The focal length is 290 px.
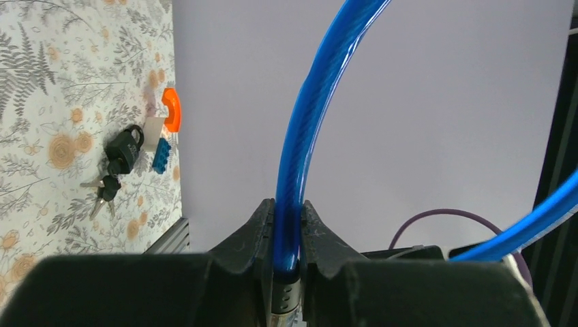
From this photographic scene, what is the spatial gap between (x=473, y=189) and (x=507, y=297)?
0.87m

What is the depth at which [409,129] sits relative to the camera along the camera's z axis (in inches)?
29.25

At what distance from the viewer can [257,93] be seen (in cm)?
74.8

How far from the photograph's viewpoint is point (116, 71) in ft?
1.59

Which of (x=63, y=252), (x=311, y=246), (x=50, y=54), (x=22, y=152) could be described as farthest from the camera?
(x=63, y=252)

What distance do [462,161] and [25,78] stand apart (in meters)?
0.86

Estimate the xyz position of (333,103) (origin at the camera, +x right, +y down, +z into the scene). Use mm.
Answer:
(109, -159, 743)

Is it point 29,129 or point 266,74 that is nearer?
point 29,129

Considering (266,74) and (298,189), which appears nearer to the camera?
(298,189)

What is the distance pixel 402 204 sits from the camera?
784mm

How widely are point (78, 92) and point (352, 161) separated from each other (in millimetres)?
591

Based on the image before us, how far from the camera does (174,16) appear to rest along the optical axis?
71.0 centimetres

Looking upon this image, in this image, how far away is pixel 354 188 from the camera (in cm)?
78.1

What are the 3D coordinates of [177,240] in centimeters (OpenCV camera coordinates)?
(-28.6, 18.8, 74.1)

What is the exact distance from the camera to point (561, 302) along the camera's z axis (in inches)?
74.43

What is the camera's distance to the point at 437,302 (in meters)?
0.03

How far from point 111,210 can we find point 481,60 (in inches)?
33.62

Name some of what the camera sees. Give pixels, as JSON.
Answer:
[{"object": "blue cable", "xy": [293, 170]}]
